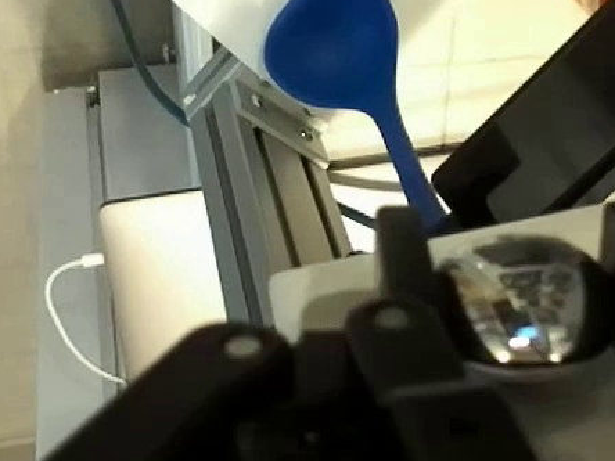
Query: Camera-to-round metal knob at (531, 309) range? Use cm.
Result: 15.3 cm
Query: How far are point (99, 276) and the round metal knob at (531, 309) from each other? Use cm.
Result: 64.4 cm
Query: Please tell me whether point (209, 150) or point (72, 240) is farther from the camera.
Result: Point (72, 240)
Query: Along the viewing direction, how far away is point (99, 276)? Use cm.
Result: 76.8 cm
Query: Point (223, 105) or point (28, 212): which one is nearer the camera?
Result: Point (223, 105)
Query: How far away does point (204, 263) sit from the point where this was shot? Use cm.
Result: 75.0 cm
